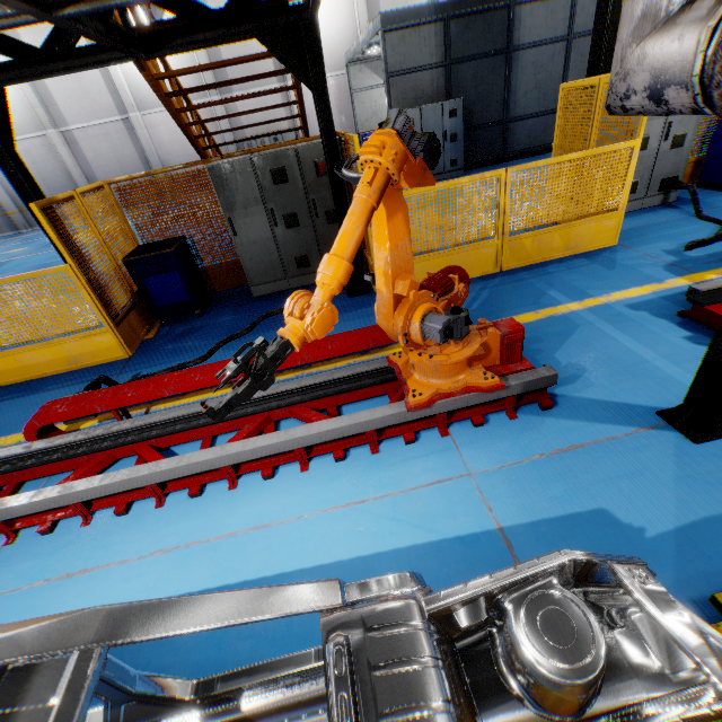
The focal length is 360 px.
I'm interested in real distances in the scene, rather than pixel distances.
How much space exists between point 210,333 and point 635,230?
24.3 ft

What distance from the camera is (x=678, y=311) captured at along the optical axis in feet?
13.4

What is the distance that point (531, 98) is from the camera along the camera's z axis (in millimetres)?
12133

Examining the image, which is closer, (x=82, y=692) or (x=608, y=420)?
(x=82, y=692)

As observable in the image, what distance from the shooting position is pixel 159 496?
3.19m

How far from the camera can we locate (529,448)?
3012 mm

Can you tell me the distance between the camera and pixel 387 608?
3.62 feet

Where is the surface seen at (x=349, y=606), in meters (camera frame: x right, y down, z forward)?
(-0.04, 0.75, 1.10)

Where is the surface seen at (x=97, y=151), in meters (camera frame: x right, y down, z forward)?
(-13.60, -10.81, 18.64)

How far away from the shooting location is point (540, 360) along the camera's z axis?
3893 mm

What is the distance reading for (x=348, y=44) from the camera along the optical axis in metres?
18.0

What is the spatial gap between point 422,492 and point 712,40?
2872 millimetres

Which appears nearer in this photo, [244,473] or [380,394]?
[244,473]

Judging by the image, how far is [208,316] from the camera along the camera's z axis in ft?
20.8

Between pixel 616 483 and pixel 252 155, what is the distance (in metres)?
6.13

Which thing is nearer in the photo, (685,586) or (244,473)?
(685,586)

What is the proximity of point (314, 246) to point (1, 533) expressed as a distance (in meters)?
5.30

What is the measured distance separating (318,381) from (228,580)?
1.79m

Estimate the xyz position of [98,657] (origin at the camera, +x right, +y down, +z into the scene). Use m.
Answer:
(-0.52, 0.58, 0.71)

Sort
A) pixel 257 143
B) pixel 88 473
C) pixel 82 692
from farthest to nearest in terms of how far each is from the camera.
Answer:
1. pixel 257 143
2. pixel 88 473
3. pixel 82 692

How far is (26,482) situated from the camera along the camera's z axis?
3709 mm

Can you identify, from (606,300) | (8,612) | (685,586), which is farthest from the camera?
(606,300)

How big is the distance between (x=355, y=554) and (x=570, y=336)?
334 cm
